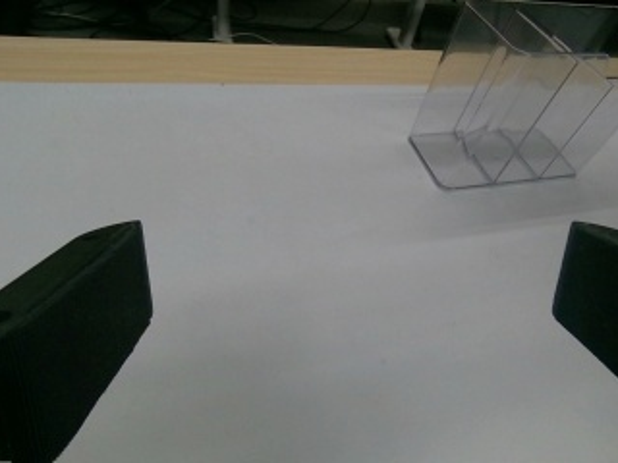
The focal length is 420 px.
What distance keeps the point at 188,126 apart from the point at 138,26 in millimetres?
1554

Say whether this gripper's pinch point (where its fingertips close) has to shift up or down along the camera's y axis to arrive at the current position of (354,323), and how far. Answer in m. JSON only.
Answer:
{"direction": "down", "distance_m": 0.044}

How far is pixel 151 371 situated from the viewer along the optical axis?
7.22 inches

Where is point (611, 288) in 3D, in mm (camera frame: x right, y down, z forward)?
(57, 11, 76)

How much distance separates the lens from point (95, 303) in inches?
2.79

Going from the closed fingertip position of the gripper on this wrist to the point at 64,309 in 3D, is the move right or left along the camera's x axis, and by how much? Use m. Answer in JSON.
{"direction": "left", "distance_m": 0.051}

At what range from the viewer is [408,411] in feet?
0.61

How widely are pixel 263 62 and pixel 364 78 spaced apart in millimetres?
95

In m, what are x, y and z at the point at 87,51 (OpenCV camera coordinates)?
(-0.186, -0.152, 0.357)

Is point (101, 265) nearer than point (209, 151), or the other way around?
point (101, 265)

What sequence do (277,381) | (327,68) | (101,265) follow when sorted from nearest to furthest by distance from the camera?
1. (101,265)
2. (277,381)
3. (327,68)

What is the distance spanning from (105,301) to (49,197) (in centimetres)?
19.5

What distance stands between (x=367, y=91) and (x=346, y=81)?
0.05 m

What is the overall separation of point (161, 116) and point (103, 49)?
13.0cm

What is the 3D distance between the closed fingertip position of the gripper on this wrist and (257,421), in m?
0.11

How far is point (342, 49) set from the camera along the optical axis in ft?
1.40

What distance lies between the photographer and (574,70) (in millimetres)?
222

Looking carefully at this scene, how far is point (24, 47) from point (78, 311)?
0.38 m

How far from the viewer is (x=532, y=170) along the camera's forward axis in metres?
0.29

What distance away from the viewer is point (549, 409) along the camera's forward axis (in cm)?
19.7

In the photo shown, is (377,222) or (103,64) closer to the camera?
(377,222)

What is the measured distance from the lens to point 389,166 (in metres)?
0.29

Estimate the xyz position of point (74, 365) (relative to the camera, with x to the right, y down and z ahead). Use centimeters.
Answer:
(-3.6, 2.1, 6.6)

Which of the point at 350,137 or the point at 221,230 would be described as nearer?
the point at 221,230

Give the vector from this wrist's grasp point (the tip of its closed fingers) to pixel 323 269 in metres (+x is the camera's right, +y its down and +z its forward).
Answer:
(-0.006, 0.019, 0.119)

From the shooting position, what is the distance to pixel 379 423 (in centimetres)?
18.3

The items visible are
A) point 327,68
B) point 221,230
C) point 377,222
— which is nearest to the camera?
point 221,230
